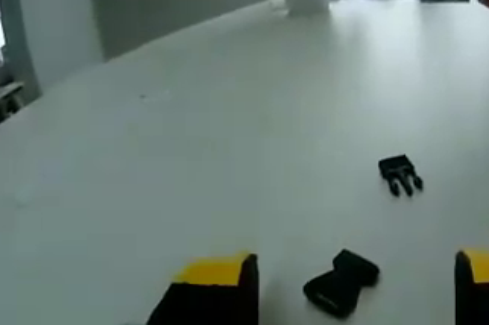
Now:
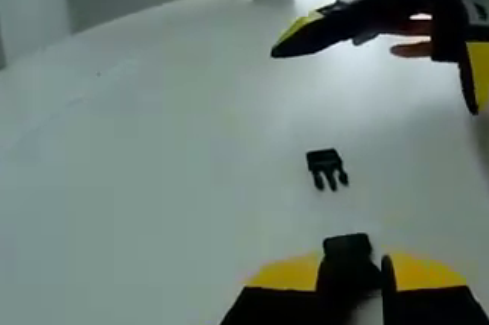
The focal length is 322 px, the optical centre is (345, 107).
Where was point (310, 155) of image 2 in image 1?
[382, 163]
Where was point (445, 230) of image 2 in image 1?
out of view
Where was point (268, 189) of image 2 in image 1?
[342, 200]
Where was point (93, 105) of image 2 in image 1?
[141, 128]
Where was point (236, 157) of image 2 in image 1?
[303, 170]
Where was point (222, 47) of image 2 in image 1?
[267, 63]
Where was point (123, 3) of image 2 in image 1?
[154, 27]
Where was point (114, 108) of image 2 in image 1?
[165, 130]
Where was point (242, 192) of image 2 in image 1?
[315, 205]
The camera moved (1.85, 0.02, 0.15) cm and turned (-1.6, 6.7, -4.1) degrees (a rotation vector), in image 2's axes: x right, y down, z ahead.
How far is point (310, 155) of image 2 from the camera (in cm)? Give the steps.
In image 1: (382, 163)
Lens distortion: small
With the camera's turn undone = (382, 163) rotated by (1.6, -6.7, 4.1) degrees = (340, 155)
Parallax in x = 340 - 310 = 30 px
Pixels from centre = 340 - 345 = -5 px
Depth = (focal length * move right - pixels from centre * move ahead) / parallax = (322 * 1.85 - (-5) * 0.15) / 30 = (595.7 - (-0.75)) / 30 = 596.45 / 30 = 19.9 cm
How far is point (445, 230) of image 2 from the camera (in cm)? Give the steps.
In image 1: out of view, so can't triangulate
Estimated depth: about 15.1 cm
